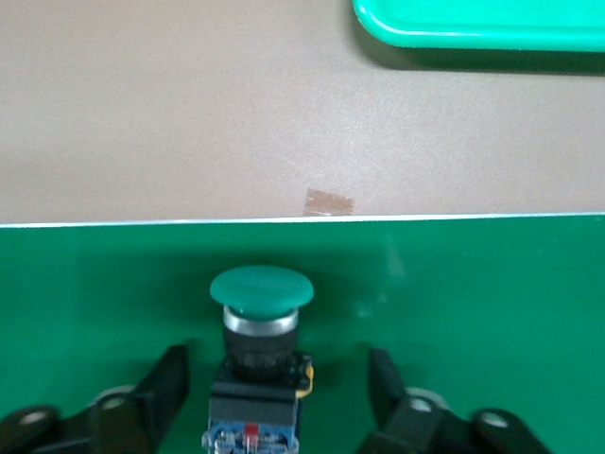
What distance separates the surface at (x=263, y=147) from the camera?
about 22.4 cm

Is the surface at (x=371, y=231) less than 20 cm out from the lens? (Y/N)
Y

Which of the surface at (x=254, y=34) or the surface at (x=550, y=357) is the shorter distance from the camera?
the surface at (x=550, y=357)

Which of the surface at (x=589, y=319) and the surface at (x=63, y=158) is the camera farther from?
the surface at (x=63, y=158)

